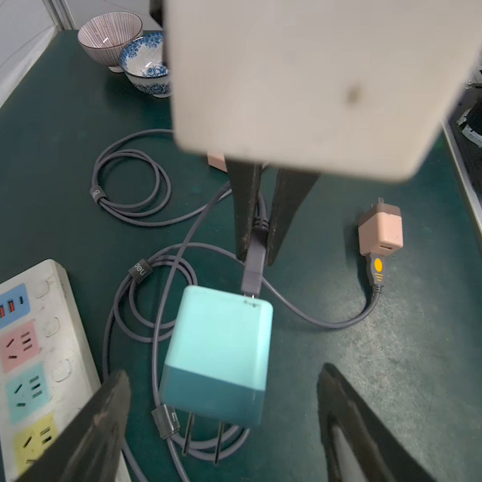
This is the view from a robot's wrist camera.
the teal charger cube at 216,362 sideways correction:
right by 1 mm
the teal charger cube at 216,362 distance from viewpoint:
103 mm
